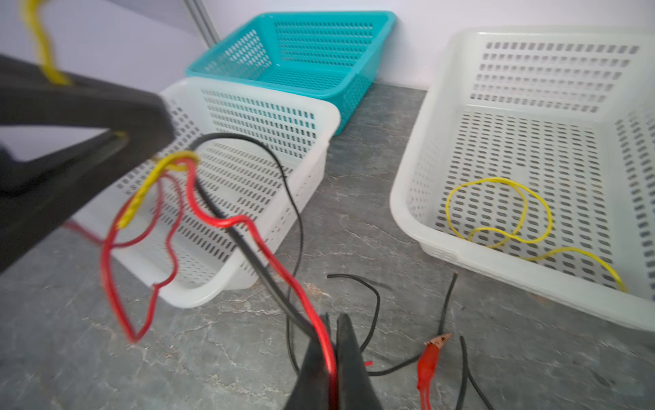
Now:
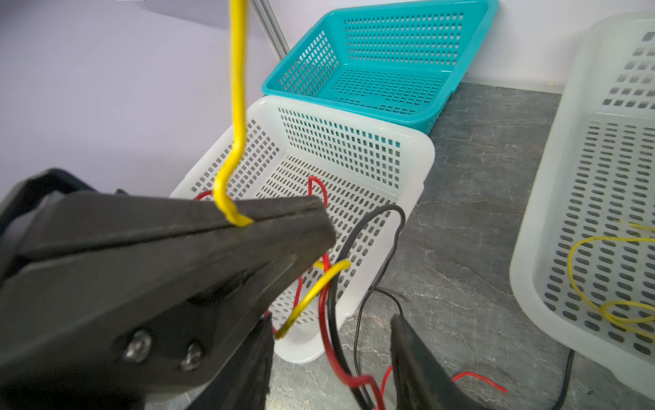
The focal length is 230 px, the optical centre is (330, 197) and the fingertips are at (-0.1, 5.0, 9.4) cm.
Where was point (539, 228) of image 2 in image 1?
[411, 162]
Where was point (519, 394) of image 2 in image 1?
[413, 321]
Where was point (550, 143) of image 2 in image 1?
[422, 107]
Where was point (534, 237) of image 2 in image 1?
[407, 170]
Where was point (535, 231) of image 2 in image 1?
[408, 164]
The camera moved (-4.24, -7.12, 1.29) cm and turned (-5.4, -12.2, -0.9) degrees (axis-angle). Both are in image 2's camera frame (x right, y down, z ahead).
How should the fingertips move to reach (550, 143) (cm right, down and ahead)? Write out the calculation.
Match in image 1: (422, 107)
Lens distortion: small
Corrected for the turn = (422, 107) rotated by (5.4, 12.2, 0.9) degrees = (493, 70)
Disparity in y = 70 - 143 = -73 px
Pixels from centre = 70 - 197 = -127 px
Depth = (focal length · move down - pixels from centre · move ahead) / disparity = (230 · (-7.12) - (-127) · 1.29) / (-73) = (-1637.6 - (-163.83)) / (-73) = -1473.77 / (-73) = 20.2 cm
Right of the camera ≈ 19.3 cm
Down from the camera ≈ -4.4 cm
From the fingertips = (right, down, depth) - fingertips = (19.3, -4.4, 20.2) - (-0.1, 5.0, 9.4) = (19.4, -9.4, 10.8) cm
Between the fingers? no
